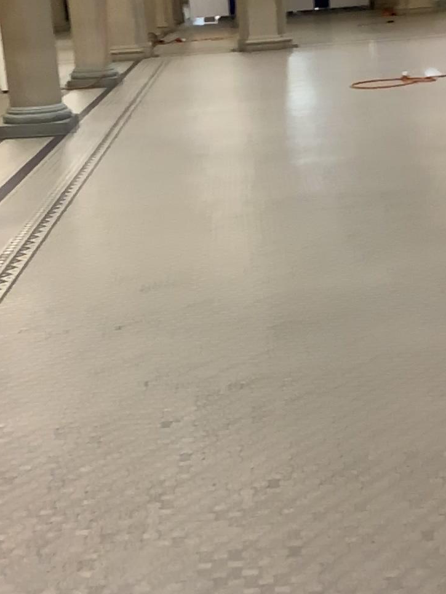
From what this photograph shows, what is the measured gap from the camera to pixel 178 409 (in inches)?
137

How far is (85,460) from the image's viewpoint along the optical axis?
10.4 ft

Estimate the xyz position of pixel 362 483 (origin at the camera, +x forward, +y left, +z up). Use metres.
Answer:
(2.92, -0.41, -0.55)

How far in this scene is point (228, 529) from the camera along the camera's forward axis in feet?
8.99

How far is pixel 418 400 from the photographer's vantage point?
3.43 meters

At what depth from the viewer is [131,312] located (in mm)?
4457

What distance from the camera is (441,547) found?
8.48 ft

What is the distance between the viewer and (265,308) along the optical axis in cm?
441

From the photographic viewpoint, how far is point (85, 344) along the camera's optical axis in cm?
412

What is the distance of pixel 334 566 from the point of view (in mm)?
2544
